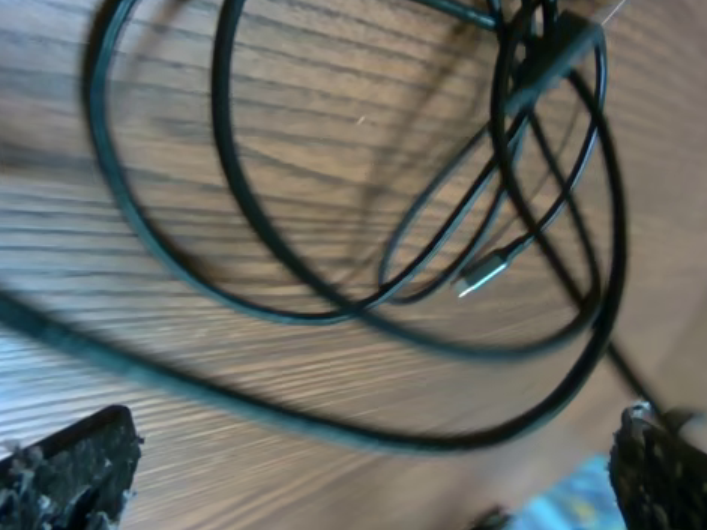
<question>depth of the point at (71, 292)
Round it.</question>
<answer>It's about 13 centimeters away.</answer>
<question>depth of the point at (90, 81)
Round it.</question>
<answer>It's about 11 centimeters away.</answer>
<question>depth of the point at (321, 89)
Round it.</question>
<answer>It's about 15 centimeters away.</answer>
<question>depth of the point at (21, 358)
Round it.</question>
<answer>It's about 13 centimeters away.</answer>
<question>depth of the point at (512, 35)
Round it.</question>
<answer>It's about 18 centimeters away.</answer>
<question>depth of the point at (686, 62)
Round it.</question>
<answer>It's about 29 centimeters away.</answer>
